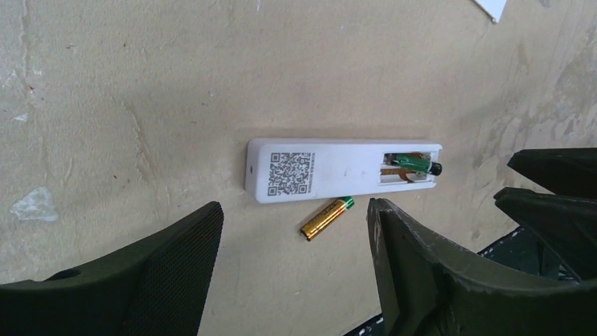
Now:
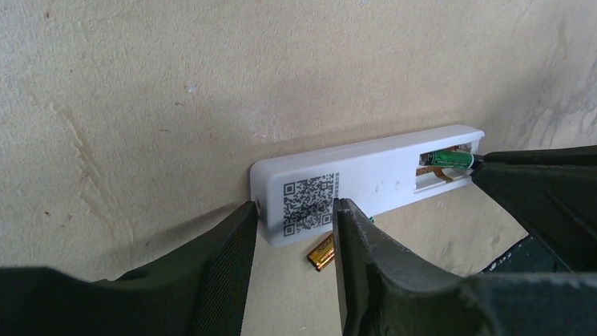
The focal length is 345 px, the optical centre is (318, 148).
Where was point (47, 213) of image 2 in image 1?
[115, 177]
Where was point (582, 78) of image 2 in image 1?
[549, 92]
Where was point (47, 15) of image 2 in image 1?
[124, 45]
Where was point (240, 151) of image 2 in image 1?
[247, 141]
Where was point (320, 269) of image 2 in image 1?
[310, 239]
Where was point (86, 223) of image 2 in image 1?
[138, 186]
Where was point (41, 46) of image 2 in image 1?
[119, 65]
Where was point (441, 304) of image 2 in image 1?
on the gripper
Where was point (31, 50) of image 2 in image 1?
[113, 67]
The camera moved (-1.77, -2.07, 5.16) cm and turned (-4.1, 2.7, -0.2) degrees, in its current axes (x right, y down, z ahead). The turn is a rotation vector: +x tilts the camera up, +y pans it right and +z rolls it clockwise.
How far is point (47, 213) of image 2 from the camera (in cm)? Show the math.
In image 1: (115, 177)
Lens distortion: small
Corrected for the turn = (115, 177) rotated by (4.1, -2.7, 0.2) degrees = (93, 152)
Shift in y = 152 − 213 = -61 px
Pixels from centre = 152 − 148 = 4 px
Depth = (focal length × move down − pixels from centre × move ahead) / shift = (345 × (-2.07) − 4 × 5.16) / (-61) = (-714.15 − 20.64) / (-61) = -734.79 / (-61) = 12.0 cm
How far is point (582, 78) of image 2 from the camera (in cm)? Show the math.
In image 1: (549, 92)
Lens distortion: small
Corrected for the turn = (549, 92) rotated by (4.1, -2.7, 0.2) degrees = (529, 69)
Shift in x = 529 − 582 = -53 px
Pixels from centre = 529 − 318 = 211 px
Depth = (focal length × move right − pixels from centre × move ahead) / shift = (345 × (-1.77) − 211 × 5.16) / (-53) = (-610.65 − 1088.76) / (-53) = -1699.41 / (-53) = 32.1 cm
